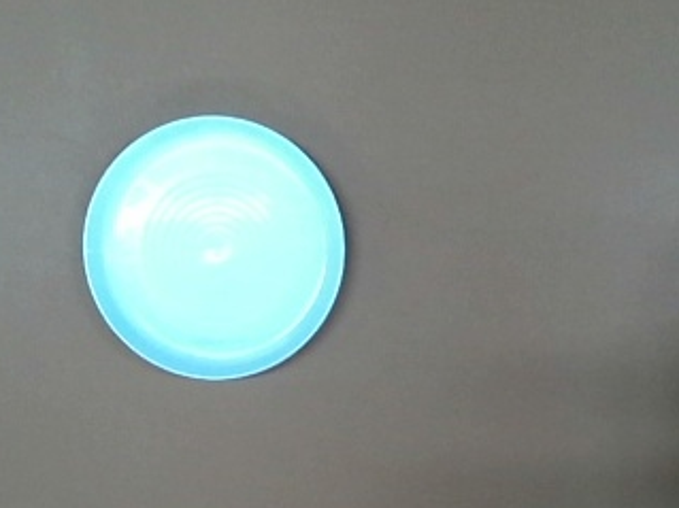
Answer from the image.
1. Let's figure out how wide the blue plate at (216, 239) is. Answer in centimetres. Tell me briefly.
Roughly 18.4cm.
